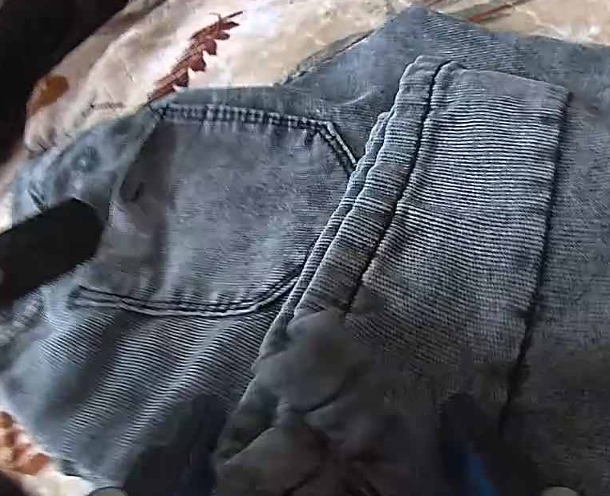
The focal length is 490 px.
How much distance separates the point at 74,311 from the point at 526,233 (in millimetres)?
182

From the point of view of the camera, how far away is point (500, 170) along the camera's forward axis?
14.5 centimetres

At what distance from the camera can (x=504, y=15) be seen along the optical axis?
9.23 inches

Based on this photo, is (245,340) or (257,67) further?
(257,67)

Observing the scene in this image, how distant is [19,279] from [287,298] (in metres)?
0.084

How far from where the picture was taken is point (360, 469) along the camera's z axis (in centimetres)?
10.4

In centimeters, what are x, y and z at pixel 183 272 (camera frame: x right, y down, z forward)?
(-5.0, 1.0, 19.8)

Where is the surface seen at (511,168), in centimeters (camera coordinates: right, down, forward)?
(6.4, -2.5, 14.3)

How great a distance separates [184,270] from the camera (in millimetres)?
198

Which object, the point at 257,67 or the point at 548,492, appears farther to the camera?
the point at 257,67

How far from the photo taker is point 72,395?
0.174 m

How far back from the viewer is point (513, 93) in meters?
0.157

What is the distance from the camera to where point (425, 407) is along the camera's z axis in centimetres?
11.7

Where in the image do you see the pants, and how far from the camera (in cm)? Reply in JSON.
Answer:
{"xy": [599, 255], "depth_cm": 11.6}

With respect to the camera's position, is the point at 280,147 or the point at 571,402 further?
the point at 280,147

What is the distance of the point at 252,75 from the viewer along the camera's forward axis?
31.7 cm

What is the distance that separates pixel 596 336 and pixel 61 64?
1.987ft

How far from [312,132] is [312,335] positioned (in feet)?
0.393
